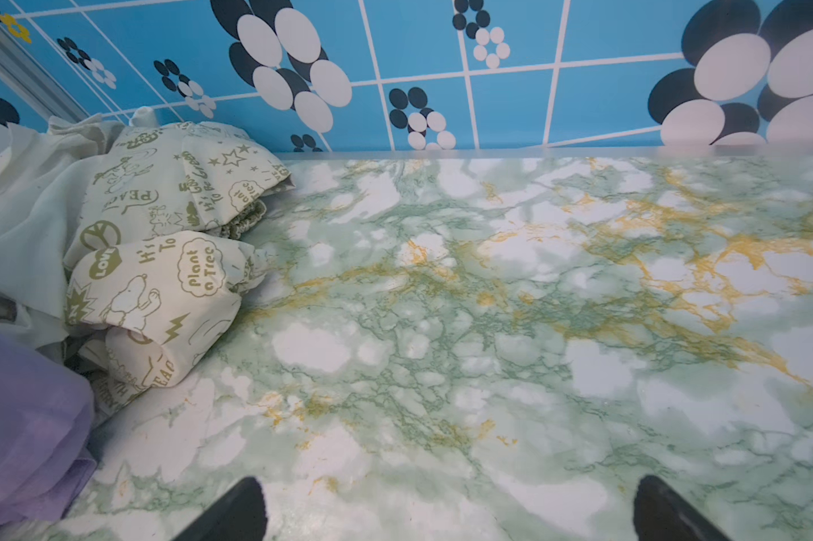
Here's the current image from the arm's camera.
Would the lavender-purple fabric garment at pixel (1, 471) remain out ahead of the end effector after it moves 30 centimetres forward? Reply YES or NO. NO
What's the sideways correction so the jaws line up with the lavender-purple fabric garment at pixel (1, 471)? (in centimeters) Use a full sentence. To line the gripper up with the lavender-purple fabric garment at pixel (1, 471), it needs to move 30.8 centimetres to the left.
